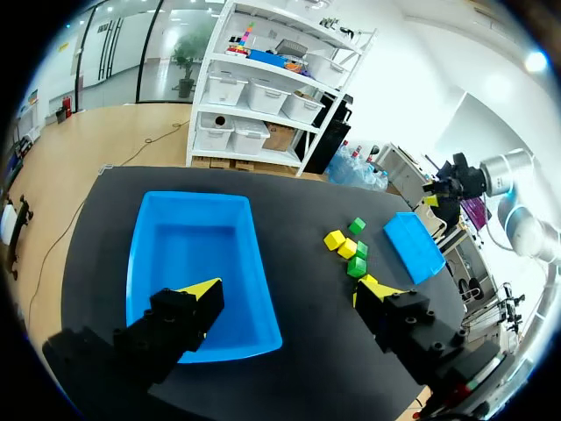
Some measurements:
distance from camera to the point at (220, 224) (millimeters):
313
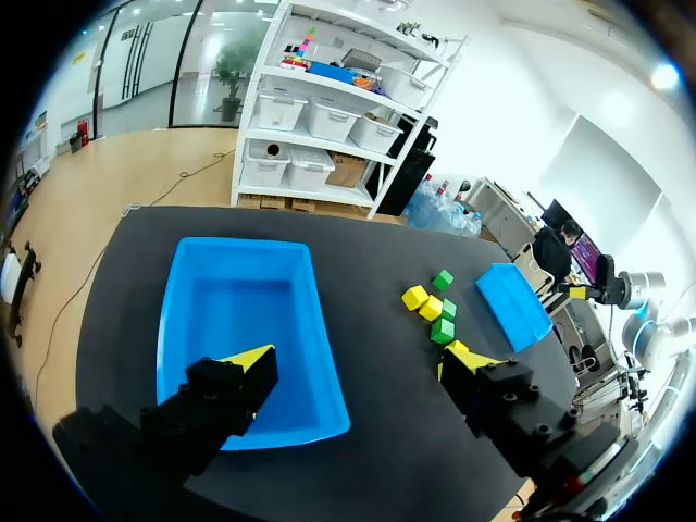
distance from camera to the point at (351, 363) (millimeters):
282
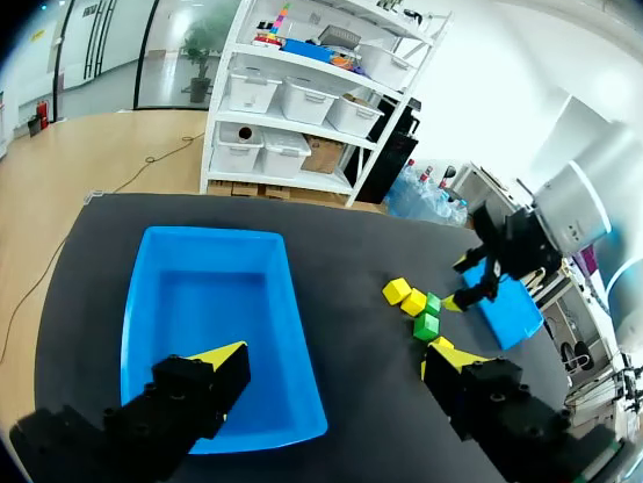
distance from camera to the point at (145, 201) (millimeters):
338
